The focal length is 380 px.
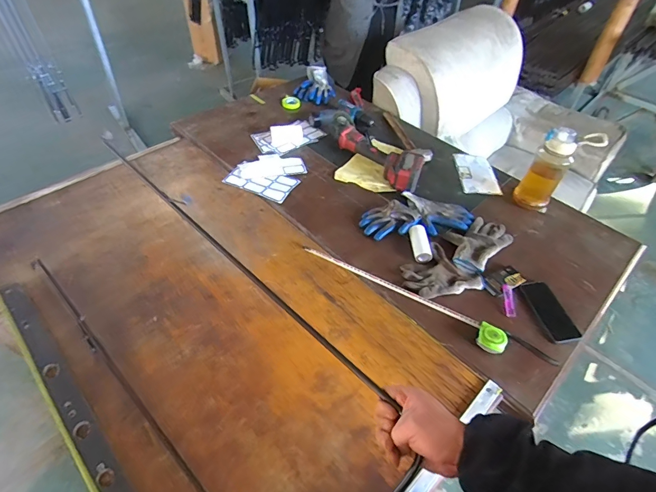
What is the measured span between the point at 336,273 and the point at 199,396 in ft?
1.310

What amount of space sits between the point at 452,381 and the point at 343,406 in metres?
0.225

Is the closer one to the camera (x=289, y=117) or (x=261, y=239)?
(x=261, y=239)

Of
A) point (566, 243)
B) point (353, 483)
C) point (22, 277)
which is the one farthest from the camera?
point (566, 243)

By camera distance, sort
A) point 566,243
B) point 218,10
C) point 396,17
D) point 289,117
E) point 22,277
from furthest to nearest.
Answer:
point 218,10 > point 396,17 > point 289,117 > point 566,243 > point 22,277

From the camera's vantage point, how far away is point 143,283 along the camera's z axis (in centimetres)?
89.2

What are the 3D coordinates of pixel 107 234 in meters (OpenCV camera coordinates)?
(-0.563, -0.030, 0.974)

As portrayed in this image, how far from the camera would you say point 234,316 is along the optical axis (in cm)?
84.1

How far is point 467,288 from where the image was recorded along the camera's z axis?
0.907 meters

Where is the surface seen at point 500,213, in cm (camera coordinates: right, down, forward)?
(50.2, -9.6, 111.0)

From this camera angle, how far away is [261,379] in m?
0.753

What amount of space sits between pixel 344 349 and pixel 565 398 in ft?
3.960

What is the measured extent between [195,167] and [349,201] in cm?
50.2

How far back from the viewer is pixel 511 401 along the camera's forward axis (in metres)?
0.759

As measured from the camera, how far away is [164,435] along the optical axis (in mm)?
667

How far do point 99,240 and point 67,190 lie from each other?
0.275 metres

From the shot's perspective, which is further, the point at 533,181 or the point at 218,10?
the point at 218,10

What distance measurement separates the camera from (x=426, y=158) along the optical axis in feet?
3.938

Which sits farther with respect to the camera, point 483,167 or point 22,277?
point 483,167

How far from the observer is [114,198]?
1.079 m

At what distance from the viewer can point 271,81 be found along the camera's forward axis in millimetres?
1748

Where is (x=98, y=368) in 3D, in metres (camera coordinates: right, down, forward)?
(-0.439, 0.234, 0.729)

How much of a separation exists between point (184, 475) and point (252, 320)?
0.308m
